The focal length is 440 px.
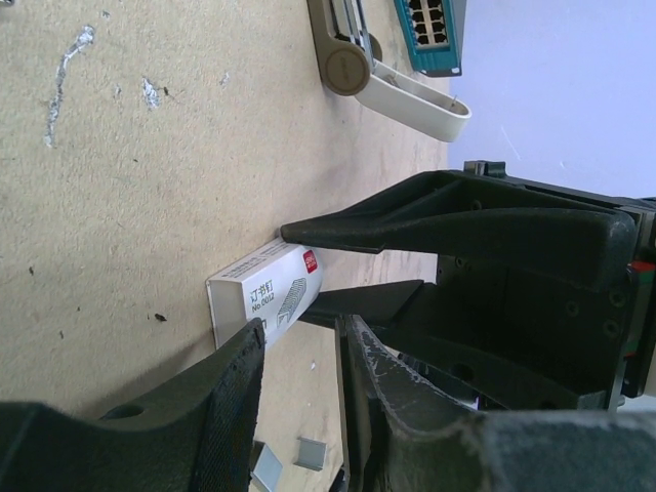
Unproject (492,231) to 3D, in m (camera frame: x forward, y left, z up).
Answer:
(0.146, -0.055, 0.005)

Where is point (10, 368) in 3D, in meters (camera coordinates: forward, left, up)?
(0.089, 0.065, -0.025)

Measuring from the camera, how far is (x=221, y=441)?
0.263 feet

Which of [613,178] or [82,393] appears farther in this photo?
[613,178]

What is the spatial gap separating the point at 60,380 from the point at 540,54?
0.711 m

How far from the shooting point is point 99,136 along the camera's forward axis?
10.5 cm

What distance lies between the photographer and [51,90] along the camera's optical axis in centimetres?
9.4

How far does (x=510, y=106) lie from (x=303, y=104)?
55.4cm

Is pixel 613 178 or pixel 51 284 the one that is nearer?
pixel 51 284

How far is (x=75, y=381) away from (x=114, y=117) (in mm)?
65

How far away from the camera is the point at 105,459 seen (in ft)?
0.145

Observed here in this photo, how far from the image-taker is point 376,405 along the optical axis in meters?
0.078

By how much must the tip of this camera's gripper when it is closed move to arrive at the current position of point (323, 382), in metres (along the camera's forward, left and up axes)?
(0.108, -0.004, -0.053)

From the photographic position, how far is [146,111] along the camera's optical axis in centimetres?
11.8

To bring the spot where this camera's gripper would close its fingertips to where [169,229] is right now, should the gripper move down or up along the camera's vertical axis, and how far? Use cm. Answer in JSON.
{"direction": "up", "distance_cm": 3.1}

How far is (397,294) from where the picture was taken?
0.663ft

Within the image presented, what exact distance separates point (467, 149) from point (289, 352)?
58.2 centimetres

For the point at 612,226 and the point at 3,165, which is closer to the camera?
the point at 3,165

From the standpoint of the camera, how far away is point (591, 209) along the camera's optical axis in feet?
0.431

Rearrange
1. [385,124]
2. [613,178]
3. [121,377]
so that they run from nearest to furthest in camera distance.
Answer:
[121,377] < [385,124] < [613,178]

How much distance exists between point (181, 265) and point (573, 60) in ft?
2.205

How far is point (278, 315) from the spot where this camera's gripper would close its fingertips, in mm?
19

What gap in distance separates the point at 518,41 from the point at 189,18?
0.638m

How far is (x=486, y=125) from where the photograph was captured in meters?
0.679

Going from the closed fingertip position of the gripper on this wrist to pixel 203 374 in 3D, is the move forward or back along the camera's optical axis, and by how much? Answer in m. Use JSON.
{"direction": "back", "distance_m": 0.054}

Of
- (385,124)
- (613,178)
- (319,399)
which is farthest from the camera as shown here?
(613,178)

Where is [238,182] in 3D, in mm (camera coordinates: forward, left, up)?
(161, 33, 23)
